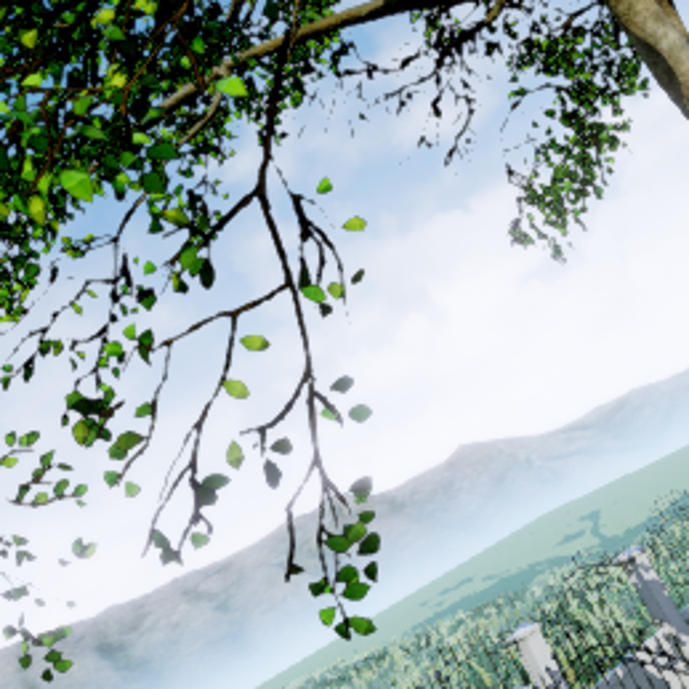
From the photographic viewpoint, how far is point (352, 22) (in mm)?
18790

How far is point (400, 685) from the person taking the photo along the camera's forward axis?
3211 centimetres

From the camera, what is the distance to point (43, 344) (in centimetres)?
1499

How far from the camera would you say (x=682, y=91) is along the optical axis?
1521 centimetres

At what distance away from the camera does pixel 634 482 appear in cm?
7474

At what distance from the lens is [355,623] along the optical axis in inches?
220

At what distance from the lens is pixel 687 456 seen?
72024 mm

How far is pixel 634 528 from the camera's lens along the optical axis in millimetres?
45416

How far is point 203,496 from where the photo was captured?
18.0 ft
